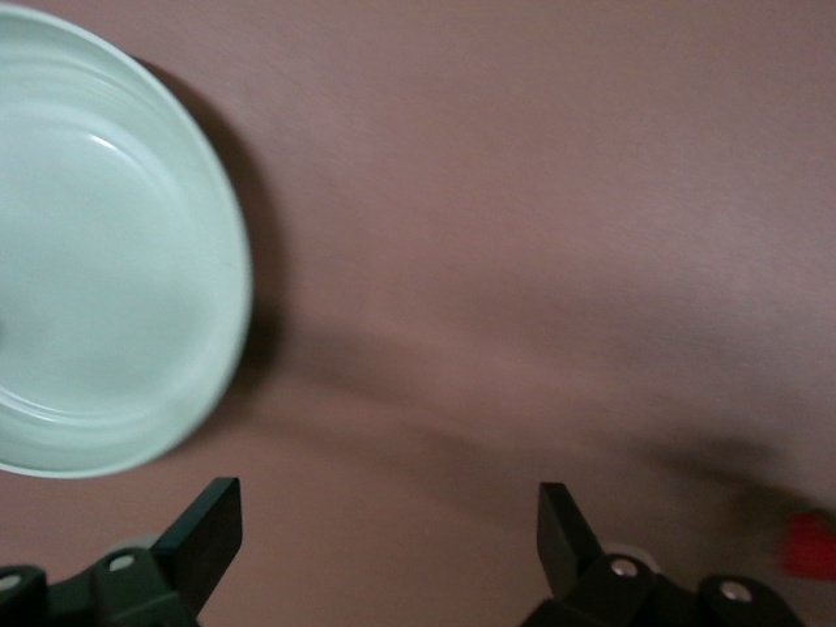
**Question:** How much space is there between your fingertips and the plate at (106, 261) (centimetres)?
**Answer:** roughly 17.7 cm

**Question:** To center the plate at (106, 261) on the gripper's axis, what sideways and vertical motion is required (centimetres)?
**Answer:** 13.7 cm left / 8.2 cm up

